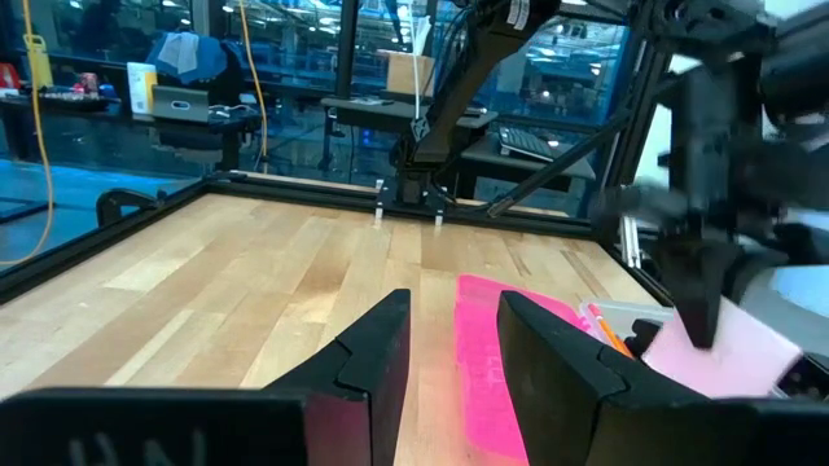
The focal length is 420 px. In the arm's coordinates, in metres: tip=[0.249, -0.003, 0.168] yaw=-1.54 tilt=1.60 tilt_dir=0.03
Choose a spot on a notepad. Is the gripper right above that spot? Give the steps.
Notepad: pixel (719, 356)
Going straight down, the gripper lands: below the image
Gap right in the image: about 0.205 m
Gap up in the image: about 0.140 m
Image right, in the arm's axes = (cos(yaw), sin(yaw)) = (cos(-1.54), sin(-1.54)) = (0.031, -1.000)
Image up, in the arm's axes = (-sin(yaw), cos(yaw)) = (1.000, 0.031)
Move = gap right * image right + gap up * image up = 0.205 * (0.031, -1.000) + 0.140 * (1.000, 0.031) = (0.146, -0.201) m
New position = tip + move = (0.249, -0.003) + (0.146, -0.201) = (0.395, -0.204) m
Length of the move = sqrt(0.146^2 + (-0.201)^2) = 0.248 m
Lined up (within 0.02 m)? 0.248 >= 0.02, so no
